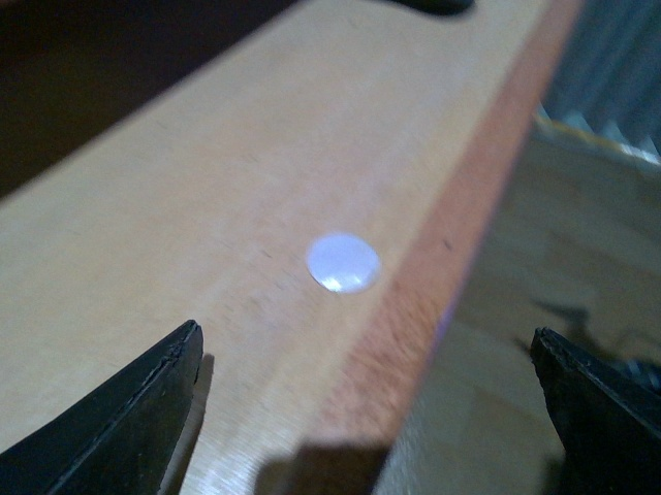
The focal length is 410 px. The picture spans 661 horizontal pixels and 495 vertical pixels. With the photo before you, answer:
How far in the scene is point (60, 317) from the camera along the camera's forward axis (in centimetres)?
12.8

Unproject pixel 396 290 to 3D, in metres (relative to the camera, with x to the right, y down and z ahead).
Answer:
(0.023, 0.013, 0.143)

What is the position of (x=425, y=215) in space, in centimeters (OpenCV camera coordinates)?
(3.8, -1.6, 16.7)

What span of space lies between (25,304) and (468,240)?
15.5cm

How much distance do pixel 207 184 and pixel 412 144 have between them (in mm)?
96

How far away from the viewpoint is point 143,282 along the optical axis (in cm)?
13.7

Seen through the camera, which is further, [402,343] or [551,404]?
[402,343]

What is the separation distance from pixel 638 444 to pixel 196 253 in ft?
0.43

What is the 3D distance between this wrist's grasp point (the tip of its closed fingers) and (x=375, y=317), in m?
0.04

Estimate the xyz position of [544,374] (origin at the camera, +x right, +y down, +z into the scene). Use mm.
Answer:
(51, 29, 97)

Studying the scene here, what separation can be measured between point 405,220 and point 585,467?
10.1cm

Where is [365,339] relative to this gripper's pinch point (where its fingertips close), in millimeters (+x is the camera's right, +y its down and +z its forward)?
(2, 6, 30)

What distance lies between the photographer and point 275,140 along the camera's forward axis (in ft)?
0.62

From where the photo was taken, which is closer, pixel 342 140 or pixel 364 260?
pixel 364 260

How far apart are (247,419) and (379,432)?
0.04 m

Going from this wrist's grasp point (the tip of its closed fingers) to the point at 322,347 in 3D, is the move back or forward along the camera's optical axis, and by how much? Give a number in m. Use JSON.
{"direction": "forward", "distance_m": 0.027}

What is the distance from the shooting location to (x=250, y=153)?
7.16 inches

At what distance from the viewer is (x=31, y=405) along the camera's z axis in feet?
0.37

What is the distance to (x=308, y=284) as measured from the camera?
0.466ft

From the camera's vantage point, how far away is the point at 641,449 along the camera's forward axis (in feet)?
0.23

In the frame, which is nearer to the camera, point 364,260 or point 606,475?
point 606,475

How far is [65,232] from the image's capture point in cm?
14.8

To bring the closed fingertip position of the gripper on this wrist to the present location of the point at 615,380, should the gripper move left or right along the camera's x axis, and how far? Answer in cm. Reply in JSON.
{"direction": "right", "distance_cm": 4.7}

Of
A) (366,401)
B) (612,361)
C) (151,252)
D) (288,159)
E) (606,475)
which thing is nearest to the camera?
(606,475)

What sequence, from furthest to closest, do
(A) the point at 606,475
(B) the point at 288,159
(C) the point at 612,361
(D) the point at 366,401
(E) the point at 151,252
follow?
(C) the point at 612,361
(B) the point at 288,159
(E) the point at 151,252
(D) the point at 366,401
(A) the point at 606,475

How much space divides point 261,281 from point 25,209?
0.10m

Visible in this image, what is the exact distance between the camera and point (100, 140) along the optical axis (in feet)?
0.59
